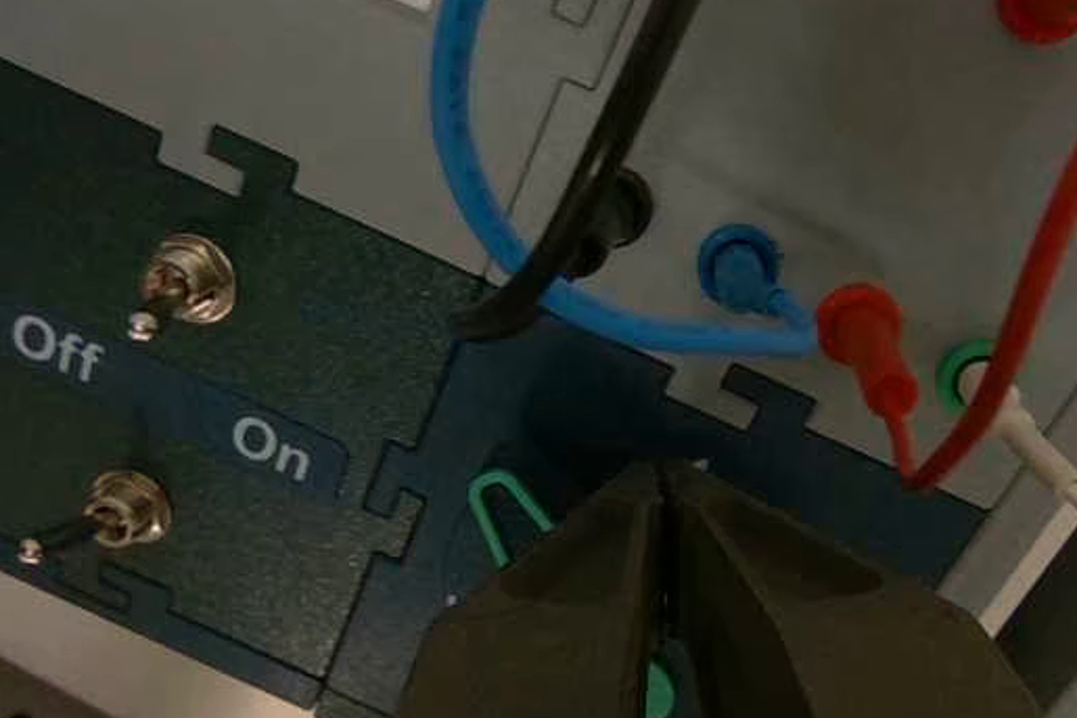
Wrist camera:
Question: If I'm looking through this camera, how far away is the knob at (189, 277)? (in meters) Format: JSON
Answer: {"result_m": 0.16}

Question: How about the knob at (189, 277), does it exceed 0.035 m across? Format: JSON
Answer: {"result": false}

